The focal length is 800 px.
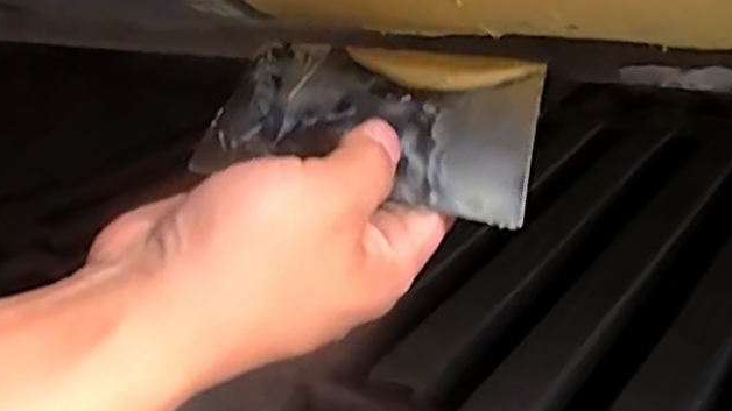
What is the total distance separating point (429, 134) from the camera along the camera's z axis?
0.962 ft

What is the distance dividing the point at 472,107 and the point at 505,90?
0.014m

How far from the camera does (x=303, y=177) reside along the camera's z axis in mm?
233

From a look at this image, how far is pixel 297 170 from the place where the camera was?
23.4cm

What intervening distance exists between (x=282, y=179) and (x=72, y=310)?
0.067m

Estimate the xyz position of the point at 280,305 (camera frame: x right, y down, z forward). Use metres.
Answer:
(-0.024, 0.028, 0.220)

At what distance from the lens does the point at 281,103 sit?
1.073 feet

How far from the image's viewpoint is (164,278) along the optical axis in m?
0.213

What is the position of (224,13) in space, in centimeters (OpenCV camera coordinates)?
(-6.2, -8.5, 35.0)

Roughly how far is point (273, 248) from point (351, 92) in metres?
0.113

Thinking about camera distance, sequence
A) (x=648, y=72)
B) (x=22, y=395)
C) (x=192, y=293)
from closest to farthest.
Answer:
(x=22, y=395), (x=192, y=293), (x=648, y=72)

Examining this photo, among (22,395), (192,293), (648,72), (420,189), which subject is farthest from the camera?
(648,72)

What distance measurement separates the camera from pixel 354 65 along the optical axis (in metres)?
0.326

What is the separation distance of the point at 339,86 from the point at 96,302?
0.474 ft

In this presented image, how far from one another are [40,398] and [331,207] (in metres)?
0.091

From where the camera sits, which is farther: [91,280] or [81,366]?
[91,280]

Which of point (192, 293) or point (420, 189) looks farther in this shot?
point (420, 189)

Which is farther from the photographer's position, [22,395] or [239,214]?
[239,214]

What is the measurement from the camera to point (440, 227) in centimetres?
26.9

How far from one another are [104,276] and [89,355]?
0.029 metres

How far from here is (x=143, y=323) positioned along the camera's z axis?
20.7 centimetres

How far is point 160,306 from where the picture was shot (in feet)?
0.688

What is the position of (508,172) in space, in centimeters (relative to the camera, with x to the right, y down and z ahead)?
(4.9, -1.1, 27.1)
